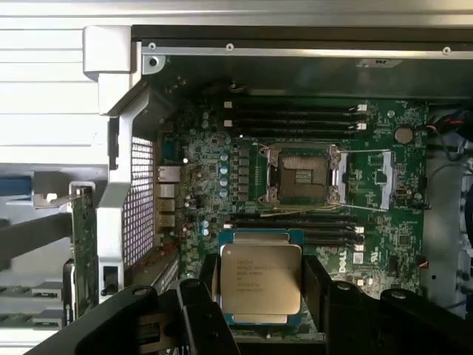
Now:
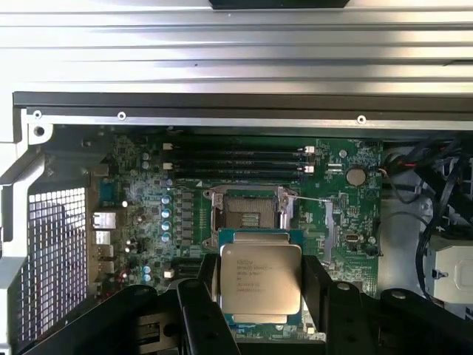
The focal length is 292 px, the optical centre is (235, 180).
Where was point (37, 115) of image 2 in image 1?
[151, 46]
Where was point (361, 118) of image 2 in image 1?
[446, 49]
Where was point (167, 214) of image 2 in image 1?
[225, 171]
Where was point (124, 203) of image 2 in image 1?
[185, 159]
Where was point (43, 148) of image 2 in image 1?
[149, 82]
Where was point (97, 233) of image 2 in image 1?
[162, 186]
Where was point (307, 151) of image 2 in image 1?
[360, 109]
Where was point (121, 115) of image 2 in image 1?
[229, 46]
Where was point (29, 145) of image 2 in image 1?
[142, 75]
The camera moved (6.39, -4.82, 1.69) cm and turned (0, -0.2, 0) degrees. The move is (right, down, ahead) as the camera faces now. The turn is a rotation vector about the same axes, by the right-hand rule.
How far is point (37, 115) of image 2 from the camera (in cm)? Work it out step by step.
Same point in image 1: (151, 46)
Lens distortion: small
Without the rotation = (151, 46) rotated by (0, 0.2, 0) degrees = (152, 46)
Shift in x = 152 − 37 = 115 px
Pixels from centre = 152 − 235 = -83 px
Depth = (focal length × move right − pixels from centre × move ahead) / shift = (292 × 6.39 − (-83) × 1.69) / 115 = (1865.88 − (-140.27)) / 115 = 2006.15 / 115 = 17.4 cm
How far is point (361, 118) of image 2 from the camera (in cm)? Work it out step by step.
Same point in image 1: (446, 49)
Lens distortion: small
Without the rotation = (446, 49) rotated by (0, 0.2, 0) degrees = (448, 49)
Shift in x = 448 − 361 = 87 px
Pixels from centre = 448 − 235 = 213 px
Depth = (focal length × move right − pixels from centre × move ahead) / shift = (292 × 6.39 − 213 × 1.69) / 87 = (1865.88 − 359.97) / 87 = 1505.91 / 87 = 17.3 cm
